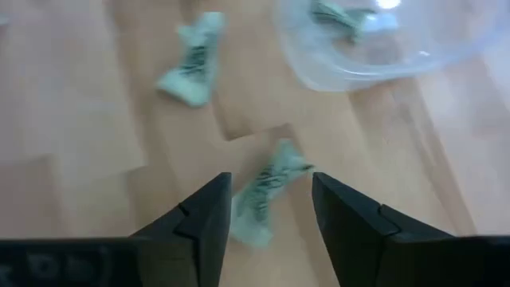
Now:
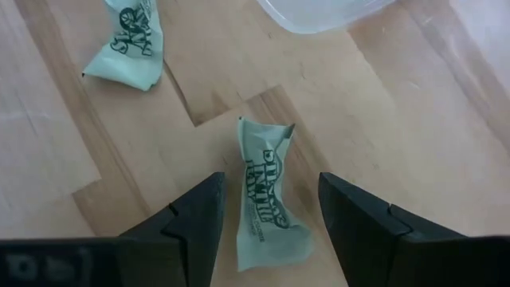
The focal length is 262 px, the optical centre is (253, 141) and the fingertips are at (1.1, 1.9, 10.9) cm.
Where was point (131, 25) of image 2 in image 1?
[197, 58]
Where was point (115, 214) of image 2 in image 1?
[153, 196]
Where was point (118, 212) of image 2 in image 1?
[156, 194]
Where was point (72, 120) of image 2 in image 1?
[133, 118]
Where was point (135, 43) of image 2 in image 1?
[195, 72]
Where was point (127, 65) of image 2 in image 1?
[185, 86]
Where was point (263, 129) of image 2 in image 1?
[278, 153]
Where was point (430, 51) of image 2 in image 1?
[401, 122]
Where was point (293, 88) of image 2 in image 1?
[302, 127]
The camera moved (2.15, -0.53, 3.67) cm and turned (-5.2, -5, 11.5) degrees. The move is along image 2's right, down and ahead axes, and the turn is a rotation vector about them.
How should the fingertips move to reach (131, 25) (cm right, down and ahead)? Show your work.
In image 1: (197, 58)
Lens distortion: small
With the camera's turn undone = (197, 58) rotated by (5.2, 5, -11.5) degrees = (201, 44)
Disparity in x = 201 − 131 = 70 px
Pixels from centre = 201 − 253 = -52 px
Depth = (focal length × move right − pixels from centre × move ahead) / disparity = (262 × 2.15 − (-52) × 3.67) / 70 = (563.3 − (-190.84)) / 70 = 754.14 / 70 = 10.8 cm
Right of the camera = (x − centre x) × depth / focal length = (131 − 253) × 10.8 / 262 = -5.0 cm
Down from the camera = (y − centre y) × depth / focal length = (25 − 141) × 10.8 / 262 = -4.8 cm
Offset = (right, down, depth) − fingertips = (-5.0, -4.8, 10.8) − (1.1, 1.9, 10.9) = (-6.1, -6.7, -0.1) cm
Between the fingers? no
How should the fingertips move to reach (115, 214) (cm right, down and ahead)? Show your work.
In image 1: (153, 196)
Lens distortion: small
With the camera's turn undone = (153, 196) rotated by (5.2, 5, -11.5) degrees = (190, 186)
Disparity in x = 190 − 115 = 75 px
Pixels from centre = 190 − 253 = -63 px
Depth = (focal length × move right − pixels from centre × move ahead) / disparity = (262 × 2.15 − (-63) × 3.67) / 75 = (563.3 − (-231.21)) / 75 = 794.51 / 75 = 10.6 cm
Right of the camera = (x − centre x) × depth / focal length = (115 − 253) × 10.6 / 262 = -5.6 cm
Down from the camera = (y − centre y) × depth / focal length = (214 − 141) × 10.6 / 262 = 3.0 cm
Offset = (right, down, depth) − fingertips = (-5.6, 3.0, 10.6) − (1.1, 1.9, 10.9) = (-6.7, 1.1, -0.3) cm
Between the fingers? no
